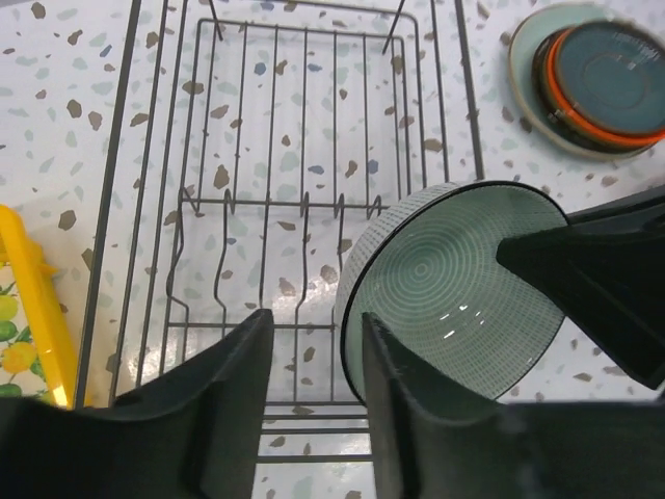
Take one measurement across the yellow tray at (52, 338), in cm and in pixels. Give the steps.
Actual span ≈ 14.2 cm
Opposite edges: (4, 206), (74, 386)
Apparent span = √((74 − 4)² + (386 − 206)²) = 193 px
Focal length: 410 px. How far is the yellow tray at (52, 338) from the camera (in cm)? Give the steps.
Distance from the camera = focal length × actual span ÷ apparent span = 410 × 14.2 ÷ 193 = 30.2 cm
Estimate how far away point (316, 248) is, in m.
0.381
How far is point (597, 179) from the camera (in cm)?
43.8
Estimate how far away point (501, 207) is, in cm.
17.0
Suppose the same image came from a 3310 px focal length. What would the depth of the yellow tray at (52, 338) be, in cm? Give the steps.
Distance from the camera = focal length × actual span ÷ apparent span = 3310 × 14.2 ÷ 193 = 243.5 cm
